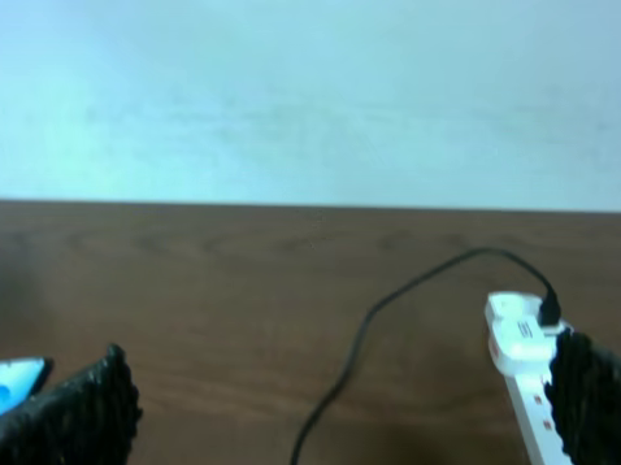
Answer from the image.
### Is the white adapter located at <521, 342> still farther away than 500 millimeters along the line the tool tip is pointing?
1) Yes
2) No
2

### Relative to where the hand is now, is the white adapter located at <521, 342> left or right?
1) left
2) right
2

